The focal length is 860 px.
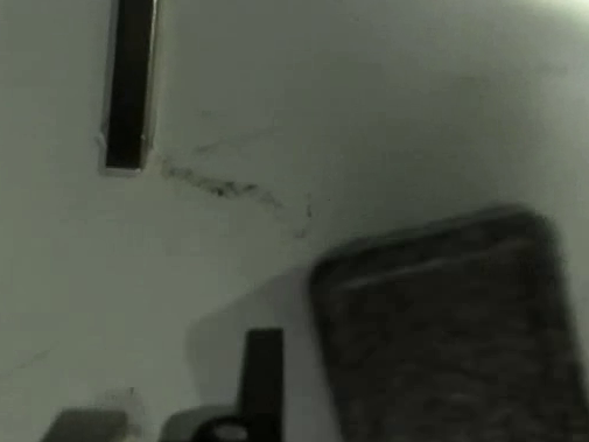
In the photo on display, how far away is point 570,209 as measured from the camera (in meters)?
0.204

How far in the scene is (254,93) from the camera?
0.224m

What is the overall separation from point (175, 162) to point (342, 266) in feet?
0.171

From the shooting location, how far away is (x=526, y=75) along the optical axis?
0.692ft

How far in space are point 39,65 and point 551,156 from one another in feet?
0.448

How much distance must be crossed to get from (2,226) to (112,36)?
5.9 cm

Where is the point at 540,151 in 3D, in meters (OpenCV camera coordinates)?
(0.059, -0.017, 0.208)

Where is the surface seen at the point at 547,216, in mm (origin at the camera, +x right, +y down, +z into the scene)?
(61, -1, 205)

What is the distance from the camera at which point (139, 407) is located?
0.721 feet

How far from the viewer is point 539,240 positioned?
8.06 inches

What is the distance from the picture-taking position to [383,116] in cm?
21.6

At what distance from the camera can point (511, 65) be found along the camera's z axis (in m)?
0.212

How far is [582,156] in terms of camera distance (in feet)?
0.675

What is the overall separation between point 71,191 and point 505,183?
0.370ft

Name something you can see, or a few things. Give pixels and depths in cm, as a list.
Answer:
- duster (446, 297): 20.7 cm
